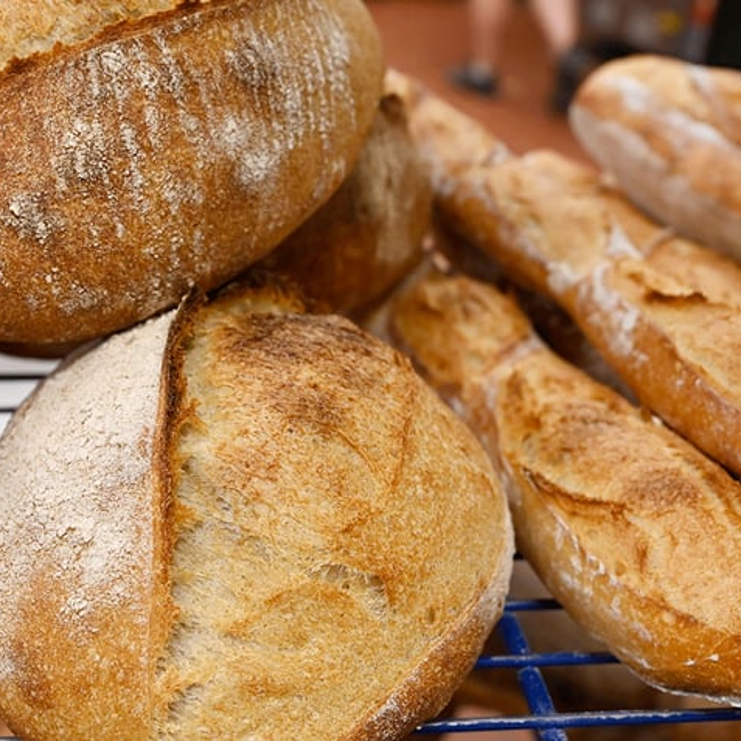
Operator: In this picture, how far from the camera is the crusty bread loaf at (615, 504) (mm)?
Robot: 603
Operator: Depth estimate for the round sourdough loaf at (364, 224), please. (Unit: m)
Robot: 0.69
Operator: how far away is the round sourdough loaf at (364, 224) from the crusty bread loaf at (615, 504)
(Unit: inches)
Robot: 8
